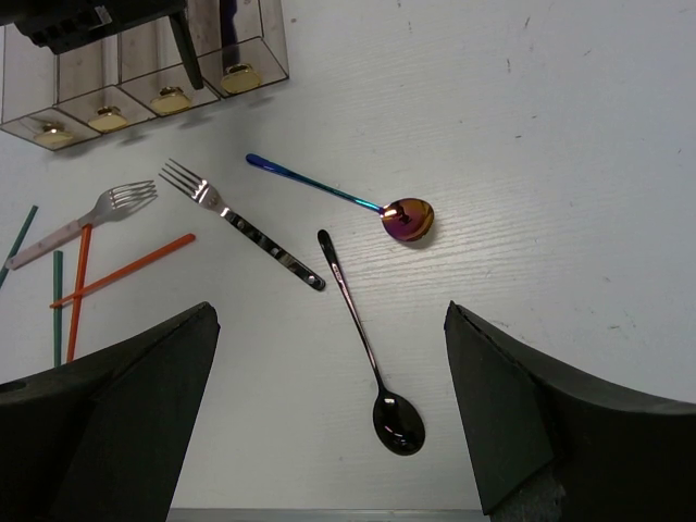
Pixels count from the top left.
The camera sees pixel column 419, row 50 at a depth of 40cm.
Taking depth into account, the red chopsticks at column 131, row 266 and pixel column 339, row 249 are 23cm apart.
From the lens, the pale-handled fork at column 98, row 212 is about 47cm away.
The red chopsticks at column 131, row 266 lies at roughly 45cm from the camera.
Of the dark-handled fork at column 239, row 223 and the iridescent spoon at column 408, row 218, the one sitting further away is the dark-handled fork.
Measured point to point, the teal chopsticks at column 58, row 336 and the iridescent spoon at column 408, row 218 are 40cm apart.
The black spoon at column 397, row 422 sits 35cm from the camera.
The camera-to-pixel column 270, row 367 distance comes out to 39cm.
